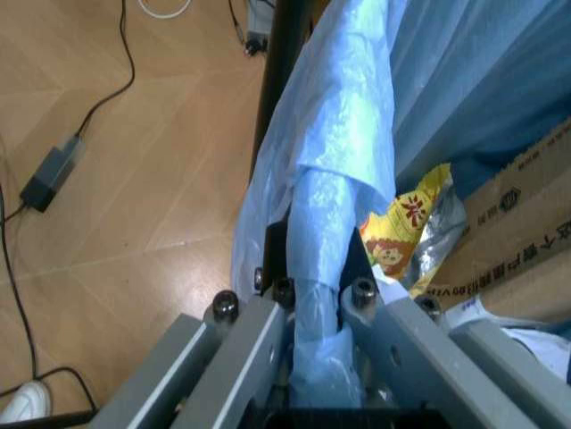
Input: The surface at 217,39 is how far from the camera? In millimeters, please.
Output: 904
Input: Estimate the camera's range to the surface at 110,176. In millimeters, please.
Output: 759
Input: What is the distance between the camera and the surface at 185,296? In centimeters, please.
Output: 72.6
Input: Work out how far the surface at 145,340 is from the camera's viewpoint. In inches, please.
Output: 27.1
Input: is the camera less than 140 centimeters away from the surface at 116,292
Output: Yep.
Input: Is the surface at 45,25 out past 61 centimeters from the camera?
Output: Yep.
